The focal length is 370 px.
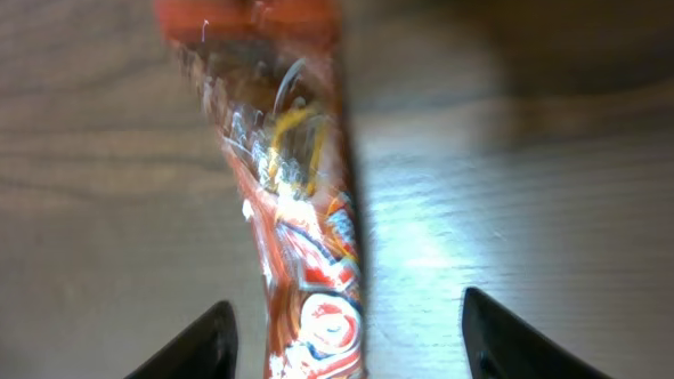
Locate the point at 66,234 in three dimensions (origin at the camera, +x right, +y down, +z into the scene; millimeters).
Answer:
(-147, 25, 200)

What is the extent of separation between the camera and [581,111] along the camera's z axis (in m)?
0.11

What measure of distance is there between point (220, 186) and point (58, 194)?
0.324 feet

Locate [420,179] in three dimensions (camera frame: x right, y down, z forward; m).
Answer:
(0.029, -0.003, 0.130)

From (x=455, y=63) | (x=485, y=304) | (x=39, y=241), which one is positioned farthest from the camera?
(x=39, y=241)

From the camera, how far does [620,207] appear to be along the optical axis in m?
0.12

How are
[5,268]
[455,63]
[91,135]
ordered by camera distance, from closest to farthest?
[455,63] < [91,135] < [5,268]

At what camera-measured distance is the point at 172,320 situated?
0.21 meters

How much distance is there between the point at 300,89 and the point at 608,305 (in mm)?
131

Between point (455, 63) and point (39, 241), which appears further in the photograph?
point (39, 241)

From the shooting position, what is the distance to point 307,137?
120mm

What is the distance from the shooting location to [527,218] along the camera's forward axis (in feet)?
0.41

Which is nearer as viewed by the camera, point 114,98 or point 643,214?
point 643,214

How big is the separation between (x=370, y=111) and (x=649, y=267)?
0.347ft

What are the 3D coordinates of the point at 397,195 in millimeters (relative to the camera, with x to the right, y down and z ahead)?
(22, 2, 135)

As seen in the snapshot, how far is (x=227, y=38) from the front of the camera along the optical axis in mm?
117

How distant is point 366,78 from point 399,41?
0.050 feet

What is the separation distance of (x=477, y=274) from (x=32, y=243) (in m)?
0.24

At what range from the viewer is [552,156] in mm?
114

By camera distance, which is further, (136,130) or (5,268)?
(5,268)

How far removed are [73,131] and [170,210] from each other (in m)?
0.06

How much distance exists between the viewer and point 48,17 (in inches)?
5.67

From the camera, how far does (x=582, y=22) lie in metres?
0.10
